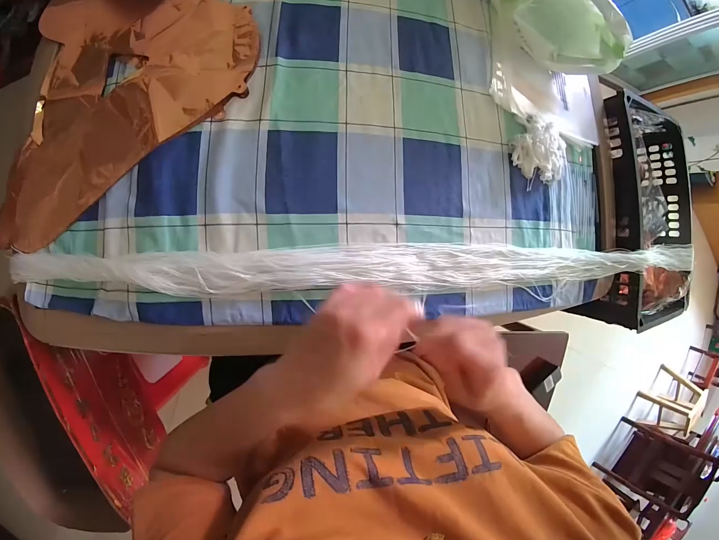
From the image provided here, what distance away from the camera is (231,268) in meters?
0.306

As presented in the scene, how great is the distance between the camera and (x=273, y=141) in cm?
32.2

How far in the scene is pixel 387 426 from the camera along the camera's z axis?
0.291 metres

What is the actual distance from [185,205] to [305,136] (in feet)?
0.474

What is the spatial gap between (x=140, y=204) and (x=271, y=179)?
5.61 inches

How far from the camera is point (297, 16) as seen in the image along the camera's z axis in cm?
30.8

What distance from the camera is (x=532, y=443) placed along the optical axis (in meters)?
0.314

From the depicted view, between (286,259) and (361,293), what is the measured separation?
103 mm

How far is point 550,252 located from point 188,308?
454 millimetres

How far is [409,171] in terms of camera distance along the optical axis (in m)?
0.362

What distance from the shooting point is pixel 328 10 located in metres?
0.318

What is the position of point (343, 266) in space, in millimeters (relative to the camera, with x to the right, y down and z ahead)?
(-16, -3, 339)

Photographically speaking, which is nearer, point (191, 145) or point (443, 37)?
point (191, 145)

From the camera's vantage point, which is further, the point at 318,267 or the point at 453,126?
the point at 453,126

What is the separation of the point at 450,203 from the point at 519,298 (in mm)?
160

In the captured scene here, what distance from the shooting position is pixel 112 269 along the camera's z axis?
27.0 centimetres

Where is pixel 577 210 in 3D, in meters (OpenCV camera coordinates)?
(0.337, -0.090, 0.435)

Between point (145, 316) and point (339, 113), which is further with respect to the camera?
point (339, 113)

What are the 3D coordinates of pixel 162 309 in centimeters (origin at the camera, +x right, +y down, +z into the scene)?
(-20.1, 4.1, 29.9)

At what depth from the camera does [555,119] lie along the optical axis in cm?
40.6

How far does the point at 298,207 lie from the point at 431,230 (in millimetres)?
151
